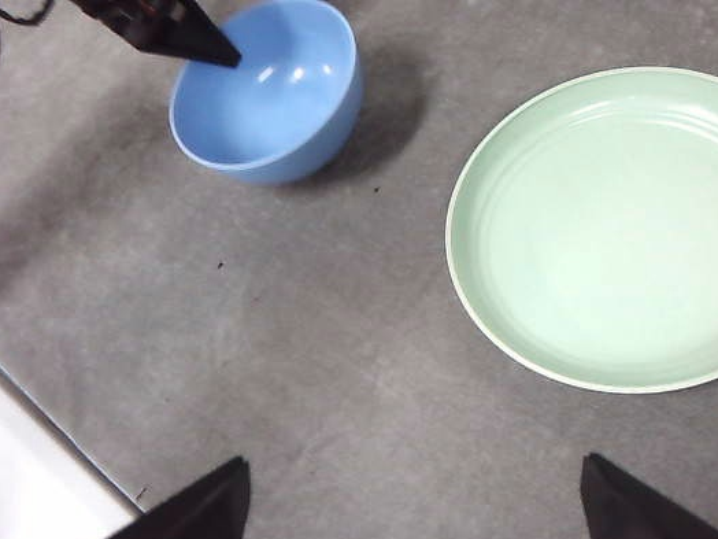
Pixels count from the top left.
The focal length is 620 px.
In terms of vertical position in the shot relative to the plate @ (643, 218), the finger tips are further down.
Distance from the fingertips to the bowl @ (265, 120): 39.7 cm.
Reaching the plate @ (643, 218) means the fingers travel 13.1 cm right, 0.1 cm up and 25.0 cm forward.
